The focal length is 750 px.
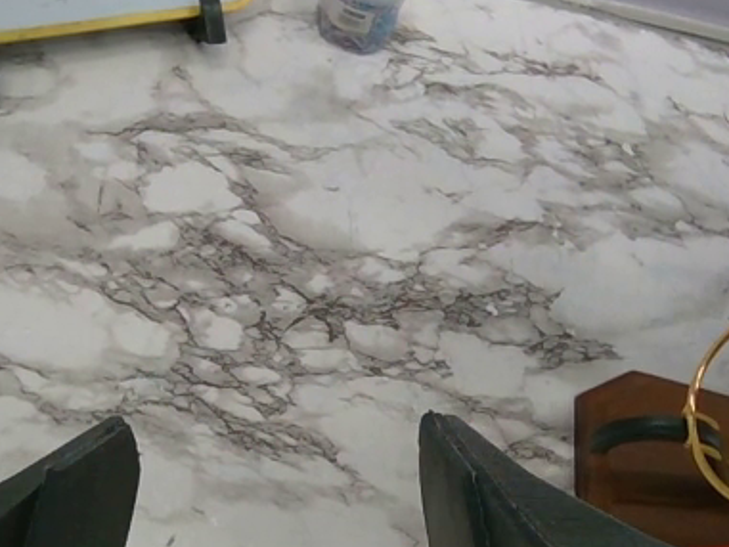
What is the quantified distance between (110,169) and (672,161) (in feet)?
1.386

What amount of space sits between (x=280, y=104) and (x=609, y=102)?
272mm

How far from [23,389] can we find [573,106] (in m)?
0.450

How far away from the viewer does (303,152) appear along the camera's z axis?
49.9 cm

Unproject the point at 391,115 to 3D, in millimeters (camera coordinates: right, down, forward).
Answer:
(18, -110, 540)

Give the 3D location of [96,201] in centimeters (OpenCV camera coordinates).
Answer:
(-15.7, -4.2, 43.3)

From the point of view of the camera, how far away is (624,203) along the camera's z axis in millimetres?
564

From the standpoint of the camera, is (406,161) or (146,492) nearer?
(146,492)

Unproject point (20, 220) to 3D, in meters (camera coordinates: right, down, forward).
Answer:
(-0.194, -0.030, 0.413)

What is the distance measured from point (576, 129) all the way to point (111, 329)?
38.2 centimetres

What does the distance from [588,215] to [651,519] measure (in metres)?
0.220

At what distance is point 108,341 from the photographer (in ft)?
1.288

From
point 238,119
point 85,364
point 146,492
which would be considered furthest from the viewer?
point 238,119

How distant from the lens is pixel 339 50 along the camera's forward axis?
558mm

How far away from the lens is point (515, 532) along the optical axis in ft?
0.280

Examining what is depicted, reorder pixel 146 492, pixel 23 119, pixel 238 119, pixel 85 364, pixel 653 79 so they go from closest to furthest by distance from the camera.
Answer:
pixel 146 492 → pixel 85 364 → pixel 23 119 → pixel 238 119 → pixel 653 79

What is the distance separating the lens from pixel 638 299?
52.1 cm

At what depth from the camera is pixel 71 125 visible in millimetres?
456

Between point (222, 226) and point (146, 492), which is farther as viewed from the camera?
point (222, 226)

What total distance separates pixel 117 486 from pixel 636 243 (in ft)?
1.591

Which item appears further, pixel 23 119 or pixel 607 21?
pixel 607 21

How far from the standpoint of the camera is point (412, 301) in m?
0.465

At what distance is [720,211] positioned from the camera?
0.592 m
